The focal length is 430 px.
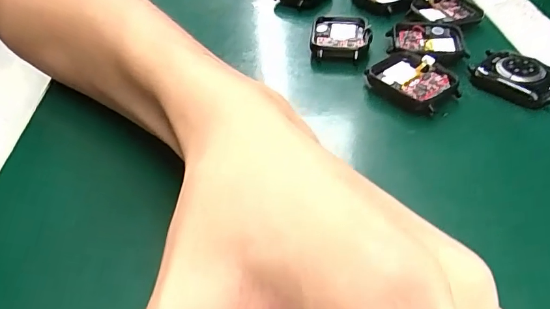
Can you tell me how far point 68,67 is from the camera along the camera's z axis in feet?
0.739

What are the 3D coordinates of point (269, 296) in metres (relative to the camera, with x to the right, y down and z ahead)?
(-0.001, 0.035, 0.106)

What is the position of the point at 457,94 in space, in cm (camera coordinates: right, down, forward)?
(10.0, -3.3, 23.5)

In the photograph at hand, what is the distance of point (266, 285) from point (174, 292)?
2.5cm

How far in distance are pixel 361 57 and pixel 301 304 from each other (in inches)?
7.99

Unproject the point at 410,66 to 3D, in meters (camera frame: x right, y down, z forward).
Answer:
(0.079, -0.051, 0.250)

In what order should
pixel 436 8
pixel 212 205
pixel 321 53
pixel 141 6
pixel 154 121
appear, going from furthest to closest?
pixel 436 8 > pixel 321 53 > pixel 141 6 > pixel 154 121 > pixel 212 205

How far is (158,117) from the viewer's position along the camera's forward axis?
0.592ft

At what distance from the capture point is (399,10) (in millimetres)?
308

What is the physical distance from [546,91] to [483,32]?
0.257 feet

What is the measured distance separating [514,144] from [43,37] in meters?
0.264

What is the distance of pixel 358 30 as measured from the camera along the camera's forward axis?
29.0cm

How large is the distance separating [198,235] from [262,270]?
0.024 metres

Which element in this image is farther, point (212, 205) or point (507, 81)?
point (507, 81)

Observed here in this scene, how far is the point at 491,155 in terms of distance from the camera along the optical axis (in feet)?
0.791

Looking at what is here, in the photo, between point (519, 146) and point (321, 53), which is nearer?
point (519, 146)

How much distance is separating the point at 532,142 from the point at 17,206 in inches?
10.35

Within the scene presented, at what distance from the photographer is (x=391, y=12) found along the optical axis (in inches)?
12.16

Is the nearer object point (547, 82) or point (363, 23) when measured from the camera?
point (547, 82)

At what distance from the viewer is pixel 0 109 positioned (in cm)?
153.6

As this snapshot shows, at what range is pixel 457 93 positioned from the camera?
0.765 ft

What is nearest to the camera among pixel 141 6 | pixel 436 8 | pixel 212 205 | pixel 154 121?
pixel 212 205

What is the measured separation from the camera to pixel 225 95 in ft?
0.526
